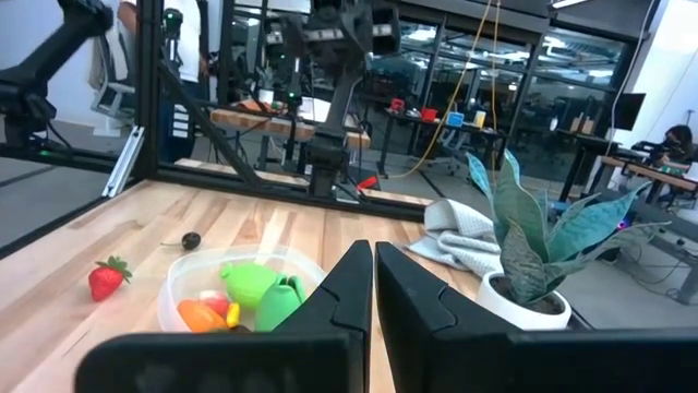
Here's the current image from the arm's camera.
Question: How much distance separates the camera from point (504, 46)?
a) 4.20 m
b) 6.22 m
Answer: a) 4.20 m

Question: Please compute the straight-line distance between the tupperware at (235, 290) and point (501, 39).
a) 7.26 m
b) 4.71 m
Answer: b) 4.71 m

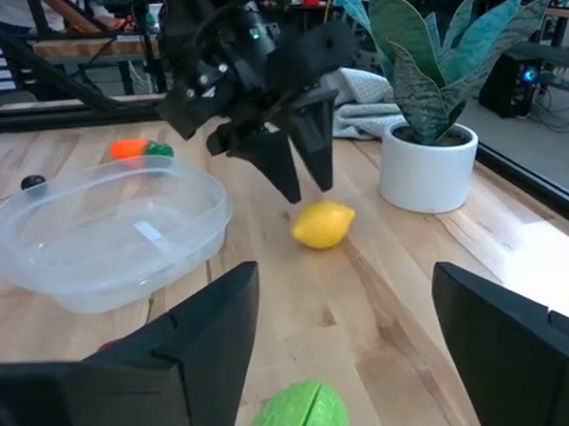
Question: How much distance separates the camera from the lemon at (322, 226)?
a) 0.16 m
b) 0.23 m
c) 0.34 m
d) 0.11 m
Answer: c) 0.34 m

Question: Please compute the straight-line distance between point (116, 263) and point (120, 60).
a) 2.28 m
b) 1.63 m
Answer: b) 1.63 m

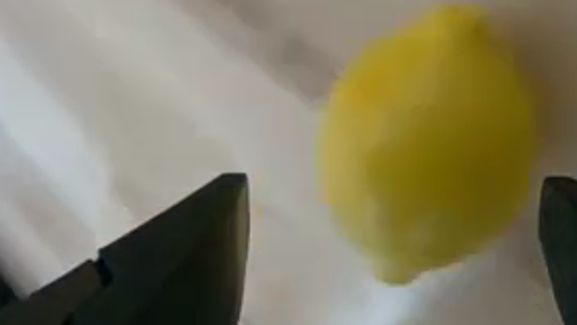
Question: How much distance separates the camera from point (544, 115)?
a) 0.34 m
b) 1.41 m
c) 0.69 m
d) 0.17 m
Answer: d) 0.17 m

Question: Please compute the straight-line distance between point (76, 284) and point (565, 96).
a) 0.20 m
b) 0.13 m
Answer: b) 0.13 m

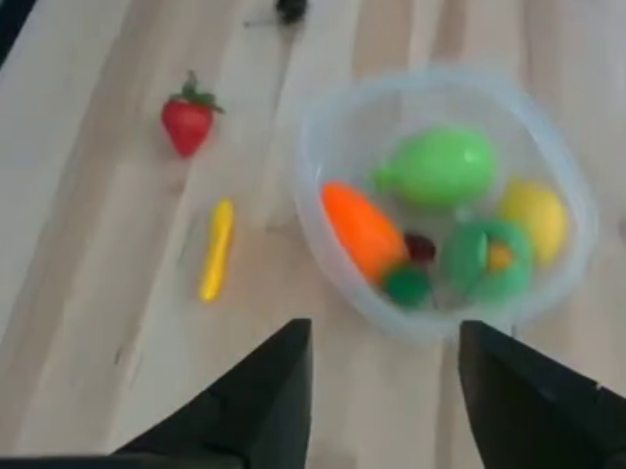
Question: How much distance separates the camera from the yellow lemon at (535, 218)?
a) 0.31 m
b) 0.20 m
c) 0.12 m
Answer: a) 0.31 m

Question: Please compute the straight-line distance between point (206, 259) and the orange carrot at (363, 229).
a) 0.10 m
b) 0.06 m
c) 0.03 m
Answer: a) 0.10 m

